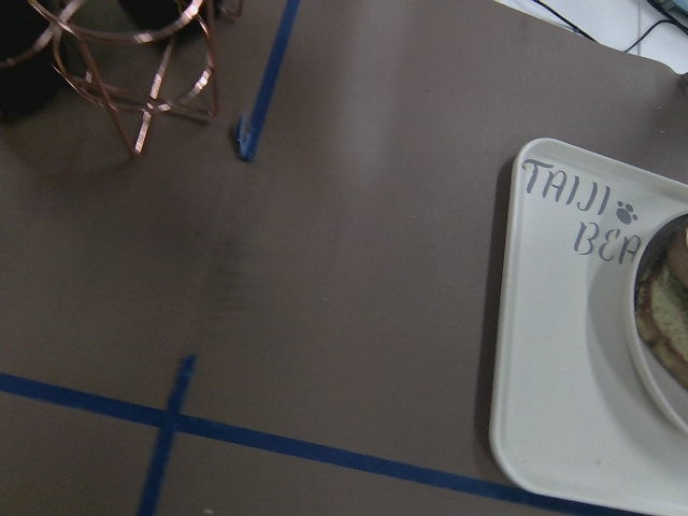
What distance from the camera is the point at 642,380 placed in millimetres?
372

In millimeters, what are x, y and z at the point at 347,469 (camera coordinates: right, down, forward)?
(2, 130, 313)

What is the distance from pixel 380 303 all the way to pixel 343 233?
0.183 feet

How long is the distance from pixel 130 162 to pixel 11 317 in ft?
0.392

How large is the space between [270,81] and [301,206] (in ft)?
0.334

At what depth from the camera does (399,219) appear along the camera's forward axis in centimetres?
36.8

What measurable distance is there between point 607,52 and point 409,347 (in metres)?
0.346

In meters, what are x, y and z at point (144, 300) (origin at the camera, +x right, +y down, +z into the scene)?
(-0.125, 0.025, 0.313)

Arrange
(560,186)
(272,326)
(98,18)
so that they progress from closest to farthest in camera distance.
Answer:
1. (272,326)
2. (98,18)
3. (560,186)

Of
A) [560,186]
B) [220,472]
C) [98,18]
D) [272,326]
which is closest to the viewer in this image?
[220,472]

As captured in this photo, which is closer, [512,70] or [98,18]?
[98,18]

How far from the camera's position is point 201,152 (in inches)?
13.66

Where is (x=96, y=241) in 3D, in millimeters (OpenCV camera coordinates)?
(-157, -12, 315)

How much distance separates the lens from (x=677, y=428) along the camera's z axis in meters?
0.371

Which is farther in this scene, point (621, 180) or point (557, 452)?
point (621, 180)

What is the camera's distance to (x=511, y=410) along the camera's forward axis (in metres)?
0.345

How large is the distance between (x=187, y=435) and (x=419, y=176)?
0.790ft

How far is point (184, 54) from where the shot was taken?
1.192 feet

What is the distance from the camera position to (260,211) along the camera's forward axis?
34.6 cm

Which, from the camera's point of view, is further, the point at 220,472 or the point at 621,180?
the point at 621,180

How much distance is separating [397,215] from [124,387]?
0.701 ft

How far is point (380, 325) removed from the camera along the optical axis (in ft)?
1.123

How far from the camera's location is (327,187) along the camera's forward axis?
1.186 ft
